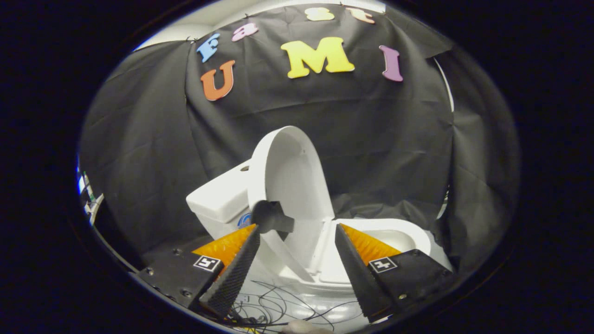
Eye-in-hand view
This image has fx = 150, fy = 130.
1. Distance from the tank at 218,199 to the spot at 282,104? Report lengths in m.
0.788 meters
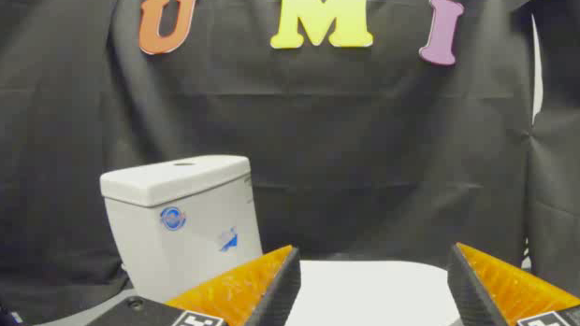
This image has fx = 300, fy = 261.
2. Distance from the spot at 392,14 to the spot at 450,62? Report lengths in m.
0.312 meters
